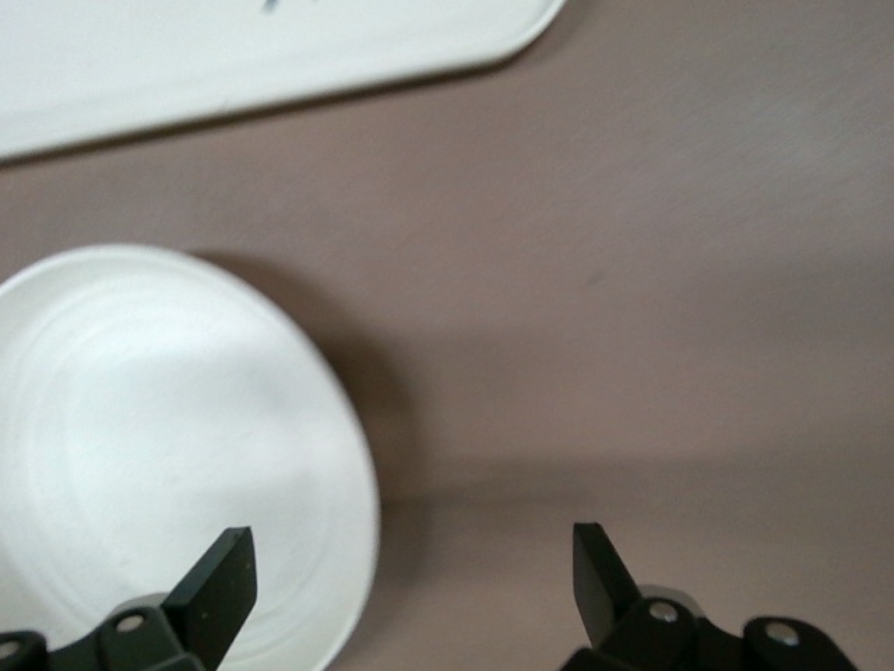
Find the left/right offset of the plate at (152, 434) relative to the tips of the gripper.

left: 4.5 inches

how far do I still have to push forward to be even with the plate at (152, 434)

2.7 inches

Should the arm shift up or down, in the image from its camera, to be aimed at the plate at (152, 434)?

up

